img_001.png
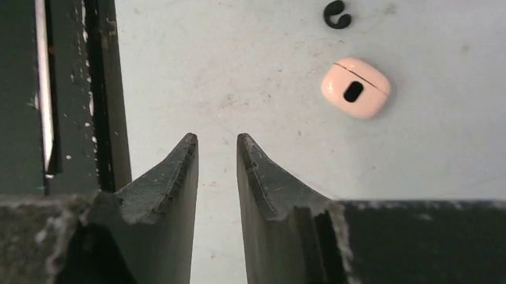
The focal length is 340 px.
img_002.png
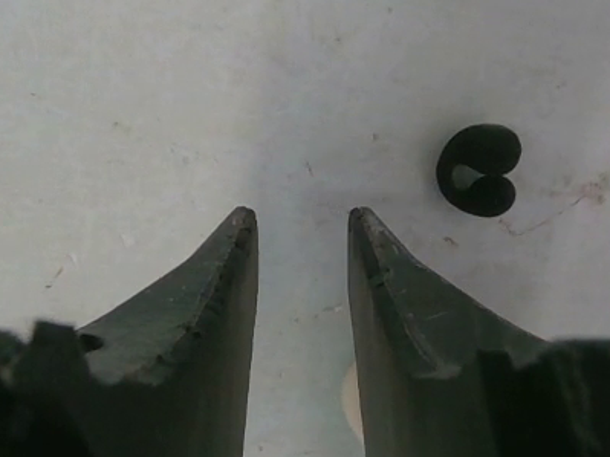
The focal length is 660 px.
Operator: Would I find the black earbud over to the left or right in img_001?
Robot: right
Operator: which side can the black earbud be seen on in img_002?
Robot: right
